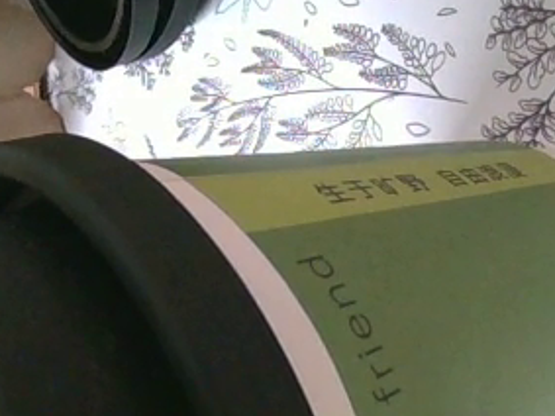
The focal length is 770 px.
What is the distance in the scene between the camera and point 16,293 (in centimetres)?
7.2

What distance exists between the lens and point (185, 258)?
2.88 inches

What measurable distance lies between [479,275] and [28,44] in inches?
9.38

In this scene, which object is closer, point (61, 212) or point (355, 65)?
point (61, 212)

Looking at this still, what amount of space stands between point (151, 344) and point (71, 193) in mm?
18

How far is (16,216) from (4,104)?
21.7 cm

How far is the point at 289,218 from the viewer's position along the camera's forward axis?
0.085m

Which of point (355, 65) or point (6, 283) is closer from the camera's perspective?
point (6, 283)

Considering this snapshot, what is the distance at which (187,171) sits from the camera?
0.088 metres

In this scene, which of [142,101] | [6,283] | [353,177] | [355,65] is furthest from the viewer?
[142,101]

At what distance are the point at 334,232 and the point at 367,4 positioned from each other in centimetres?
11.0

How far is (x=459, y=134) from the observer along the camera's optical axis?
171mm

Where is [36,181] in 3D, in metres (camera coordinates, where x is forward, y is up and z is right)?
(0.081, 0.003, -0.025)

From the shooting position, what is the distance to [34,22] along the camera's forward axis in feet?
0.967

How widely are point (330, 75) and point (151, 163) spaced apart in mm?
117

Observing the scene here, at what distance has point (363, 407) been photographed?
0.246 feet

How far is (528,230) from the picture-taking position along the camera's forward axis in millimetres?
109

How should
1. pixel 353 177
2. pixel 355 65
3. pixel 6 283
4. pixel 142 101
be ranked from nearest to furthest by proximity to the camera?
pixel 6 283
pixel 353 177
pixel 355 65
pixel 142 101

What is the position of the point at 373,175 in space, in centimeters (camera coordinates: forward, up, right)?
(10.3, 0.4, 1.3)

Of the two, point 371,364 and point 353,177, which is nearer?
point 371,364

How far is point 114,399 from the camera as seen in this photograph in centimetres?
6.7

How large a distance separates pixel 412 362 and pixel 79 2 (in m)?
0.197

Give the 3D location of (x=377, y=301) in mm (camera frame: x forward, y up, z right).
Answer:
(83, -10, 11)
